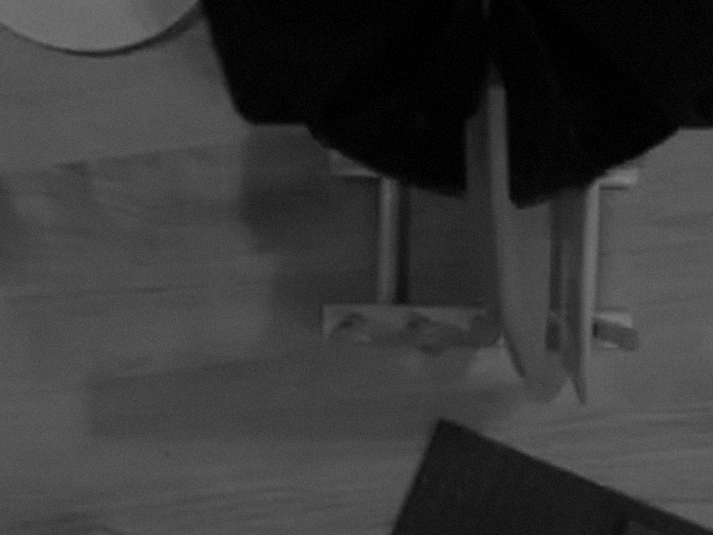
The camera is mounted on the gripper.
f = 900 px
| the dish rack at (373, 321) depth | 368 millimeters |
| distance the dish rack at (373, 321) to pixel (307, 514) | 89 millimeters |
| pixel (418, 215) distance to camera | 381 millimeters |
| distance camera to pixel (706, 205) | 370 millimeters |
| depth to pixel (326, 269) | 386 millimeters |
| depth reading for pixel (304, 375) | 388 millimeters |
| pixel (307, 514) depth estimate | 390 millimeters |
